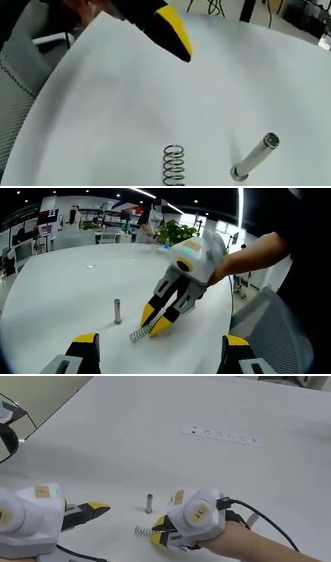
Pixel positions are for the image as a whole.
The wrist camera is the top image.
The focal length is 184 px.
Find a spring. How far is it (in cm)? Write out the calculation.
Location: (172, 168)
Opposite edges: (162, 179), (184, 179)
Span in the image = 184 − 162 = 22 px
True span ≈ 1.8 cm
Distance = focal length × true span / span in the image = 184 × 1.8 / 22 = 15.1 cm
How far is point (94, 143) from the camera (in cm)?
15.6
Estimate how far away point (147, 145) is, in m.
0.16
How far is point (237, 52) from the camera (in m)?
0.30
